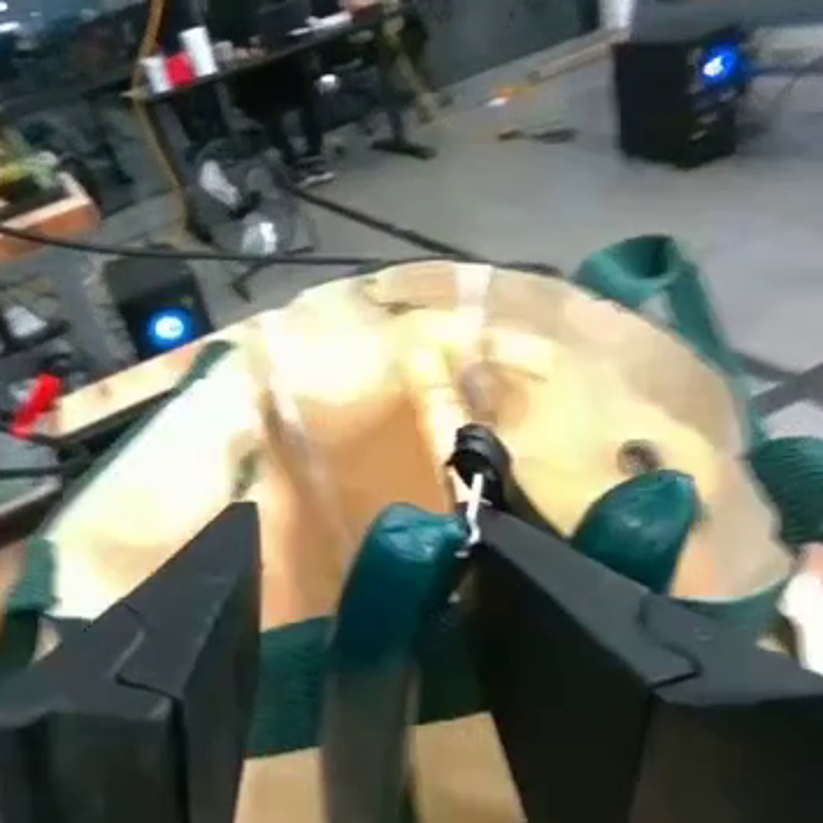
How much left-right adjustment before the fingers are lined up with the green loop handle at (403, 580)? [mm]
Right 2 mm.

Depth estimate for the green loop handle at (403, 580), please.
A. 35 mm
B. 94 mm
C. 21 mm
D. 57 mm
B. 94 mm

